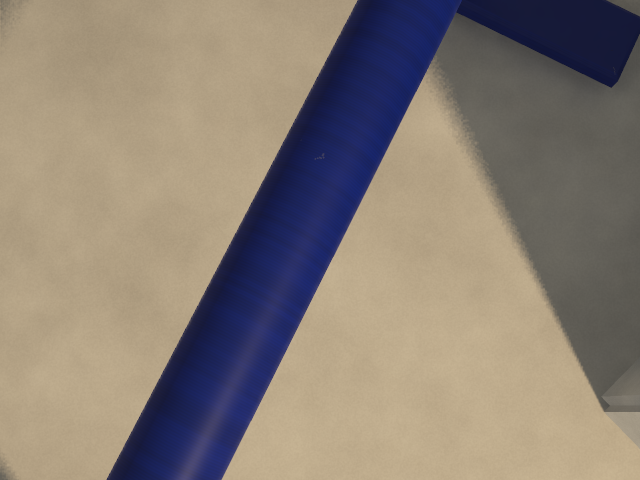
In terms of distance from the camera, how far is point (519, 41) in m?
0.406

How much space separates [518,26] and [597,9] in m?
0.034

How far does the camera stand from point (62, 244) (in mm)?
385

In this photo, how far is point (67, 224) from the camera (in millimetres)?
387

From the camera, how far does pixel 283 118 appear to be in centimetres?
39.9

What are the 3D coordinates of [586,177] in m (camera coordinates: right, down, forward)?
(0.109, -0.026, 0.401)

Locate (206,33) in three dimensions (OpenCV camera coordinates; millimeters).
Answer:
(-47, -85, 403)

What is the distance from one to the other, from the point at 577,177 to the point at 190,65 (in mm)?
165

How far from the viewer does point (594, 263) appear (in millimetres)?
395

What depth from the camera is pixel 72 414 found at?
37.4 cm

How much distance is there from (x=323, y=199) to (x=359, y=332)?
185 mm

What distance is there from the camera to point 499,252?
393 millimetres

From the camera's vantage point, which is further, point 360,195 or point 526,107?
point 526,107

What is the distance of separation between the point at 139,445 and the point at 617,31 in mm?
286

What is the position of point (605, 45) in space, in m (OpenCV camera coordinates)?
(0.116, -0.079, 0.398)

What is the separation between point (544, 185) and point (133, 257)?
16.8 cm

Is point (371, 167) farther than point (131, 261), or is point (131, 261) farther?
point (131, 261)

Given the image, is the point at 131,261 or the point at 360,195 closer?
the point at 360,195

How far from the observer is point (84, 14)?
1.319 feet

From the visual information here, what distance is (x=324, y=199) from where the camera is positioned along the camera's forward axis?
0.206 metres

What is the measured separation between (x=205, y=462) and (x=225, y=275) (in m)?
0.038
